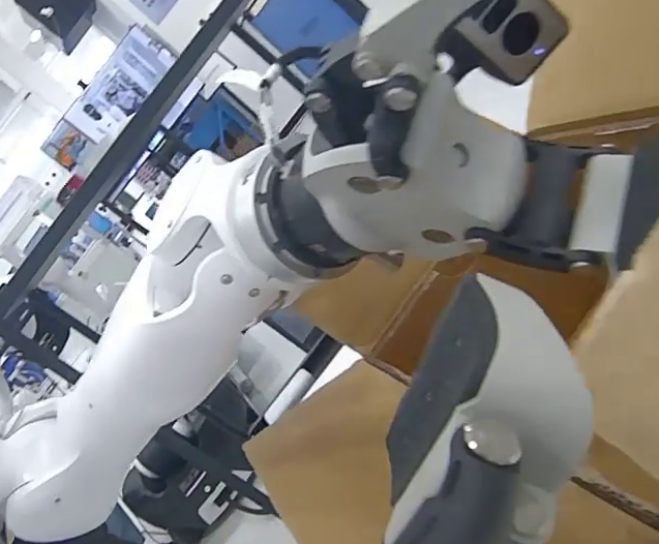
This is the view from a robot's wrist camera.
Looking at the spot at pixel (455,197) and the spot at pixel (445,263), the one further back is the spot at pixel (445,263).
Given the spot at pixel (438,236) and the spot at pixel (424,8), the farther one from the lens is the spot at pixel (438,236).
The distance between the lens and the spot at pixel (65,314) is 1.617 m.
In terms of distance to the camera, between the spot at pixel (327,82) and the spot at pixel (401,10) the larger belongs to the spot at pixel (327,82).
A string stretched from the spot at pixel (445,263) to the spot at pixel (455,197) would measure 0.258 m.
